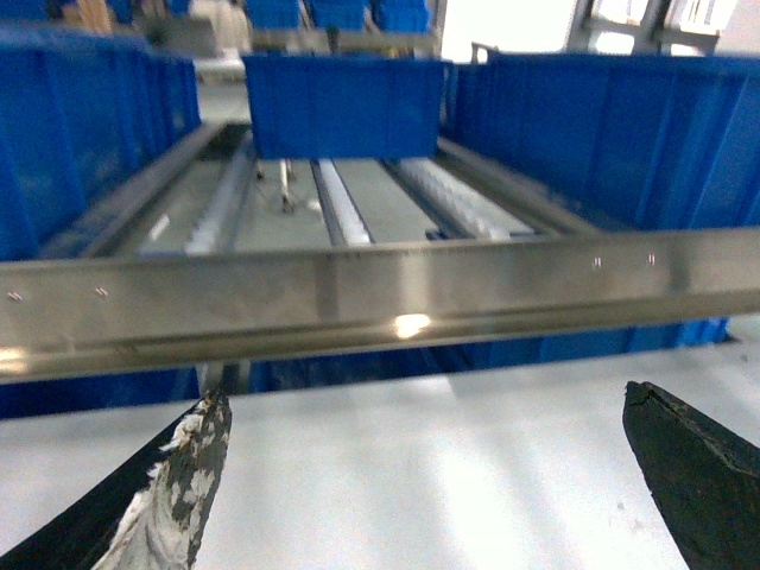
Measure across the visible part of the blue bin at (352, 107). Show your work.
True size ≈ 31.7 cm
Edge pixels: (251, 107), (438, 107)
Apparent size = 438 - 251 = 187 px
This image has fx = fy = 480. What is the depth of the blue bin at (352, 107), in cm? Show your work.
Distance from the camera = focal length · true size / apparent size = 480 · 31.7 / 187 = 81.4 cm
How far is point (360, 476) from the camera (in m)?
0.408
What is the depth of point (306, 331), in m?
0.403
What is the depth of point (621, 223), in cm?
50.8
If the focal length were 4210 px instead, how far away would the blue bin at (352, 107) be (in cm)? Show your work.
Distance from the camera = focal length · true size / apparent size = 4210 · 31.7 / 187 = 713.7 cm
